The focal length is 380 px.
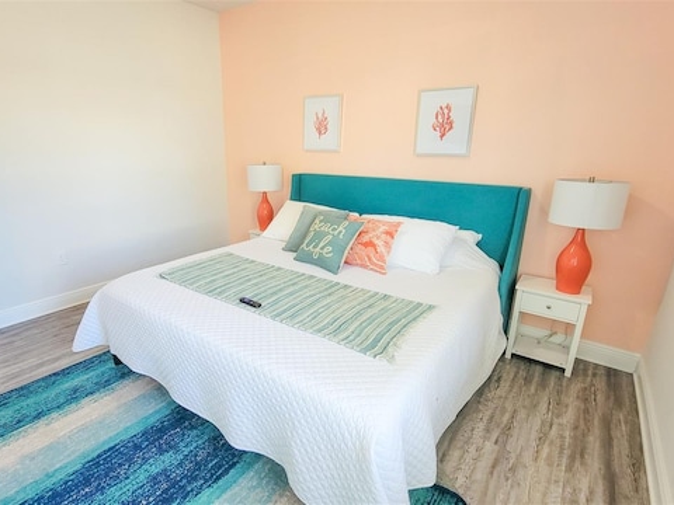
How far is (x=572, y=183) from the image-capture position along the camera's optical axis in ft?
7.09

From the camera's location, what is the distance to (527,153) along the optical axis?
8.53ft

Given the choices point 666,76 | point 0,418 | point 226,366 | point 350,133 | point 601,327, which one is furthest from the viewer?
point 350,133

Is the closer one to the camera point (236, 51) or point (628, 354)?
point (628, 354)

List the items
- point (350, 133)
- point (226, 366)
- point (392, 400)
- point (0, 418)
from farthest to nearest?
point (350, 133)
point (0, 418)
point (226, 366)
point (392, 400)

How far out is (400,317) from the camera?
1.79 meters

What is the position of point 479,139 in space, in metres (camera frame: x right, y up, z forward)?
(0.96, 0.78, 2.72)

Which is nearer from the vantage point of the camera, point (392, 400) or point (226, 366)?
point (392, 400)

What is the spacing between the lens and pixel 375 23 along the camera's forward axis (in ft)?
9.52

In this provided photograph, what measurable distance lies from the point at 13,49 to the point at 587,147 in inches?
149

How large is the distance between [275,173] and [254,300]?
1896mm

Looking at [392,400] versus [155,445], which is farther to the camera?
[155,445]

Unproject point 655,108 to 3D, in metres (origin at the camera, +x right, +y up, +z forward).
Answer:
(1.70, 0.78, 2.23)

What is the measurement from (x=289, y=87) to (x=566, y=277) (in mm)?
2660

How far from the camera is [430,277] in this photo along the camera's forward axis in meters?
2.38

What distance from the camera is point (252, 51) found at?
3.57 metres

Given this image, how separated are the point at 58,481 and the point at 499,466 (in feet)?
6.21

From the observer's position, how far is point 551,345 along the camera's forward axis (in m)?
2.69

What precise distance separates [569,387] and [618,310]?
2.01 feet

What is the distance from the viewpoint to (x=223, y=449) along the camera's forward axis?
1.69m

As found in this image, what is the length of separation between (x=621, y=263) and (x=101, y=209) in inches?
151

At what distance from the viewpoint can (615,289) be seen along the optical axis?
253 cm

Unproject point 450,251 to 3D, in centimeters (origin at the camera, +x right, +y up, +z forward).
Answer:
(73, 1, 260)
